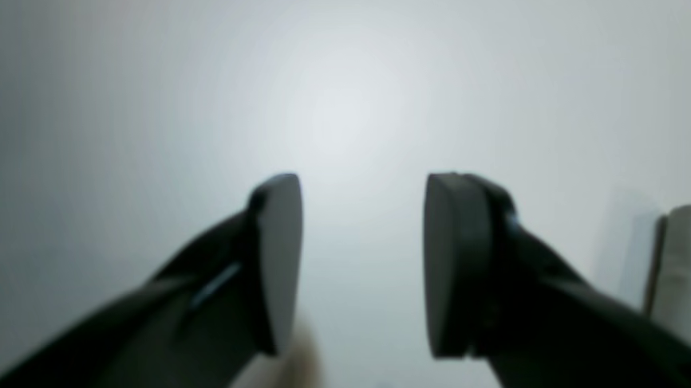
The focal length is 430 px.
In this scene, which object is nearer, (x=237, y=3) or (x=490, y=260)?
(x=490, y=260)

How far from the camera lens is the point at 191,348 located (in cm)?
7.2

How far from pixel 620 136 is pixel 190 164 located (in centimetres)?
23.1

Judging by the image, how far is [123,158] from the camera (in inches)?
6.42

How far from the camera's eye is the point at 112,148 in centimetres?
16.3

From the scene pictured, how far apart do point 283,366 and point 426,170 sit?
0.345ft

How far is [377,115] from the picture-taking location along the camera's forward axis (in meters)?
0.201

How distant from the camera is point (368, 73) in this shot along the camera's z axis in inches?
8.09

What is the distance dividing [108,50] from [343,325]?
0.138 meters

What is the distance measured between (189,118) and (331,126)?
0.057 meters

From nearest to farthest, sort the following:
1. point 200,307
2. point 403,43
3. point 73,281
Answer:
point 200,307 < point 73,281 < point 403,43

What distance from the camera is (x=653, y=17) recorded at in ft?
0.929

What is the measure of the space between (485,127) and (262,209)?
160 millimetres

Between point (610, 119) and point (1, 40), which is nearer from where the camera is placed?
point (1, 40)

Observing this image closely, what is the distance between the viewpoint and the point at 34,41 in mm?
167

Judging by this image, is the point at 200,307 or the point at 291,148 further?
the point at 291,148

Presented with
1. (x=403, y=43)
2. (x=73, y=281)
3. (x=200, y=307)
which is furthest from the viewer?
(x=403, y=43)

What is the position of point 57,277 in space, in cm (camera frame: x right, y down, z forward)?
(-9.5, 2.8, 14.6)

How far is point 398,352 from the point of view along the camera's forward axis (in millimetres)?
171

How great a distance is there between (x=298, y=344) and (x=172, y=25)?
13.7 cm

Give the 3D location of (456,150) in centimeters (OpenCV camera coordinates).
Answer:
(5.4, -2.0, 20.8)

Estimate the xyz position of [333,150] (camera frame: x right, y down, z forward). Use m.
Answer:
(-0.005, -0.018, 0.189)

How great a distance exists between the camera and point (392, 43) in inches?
8.45
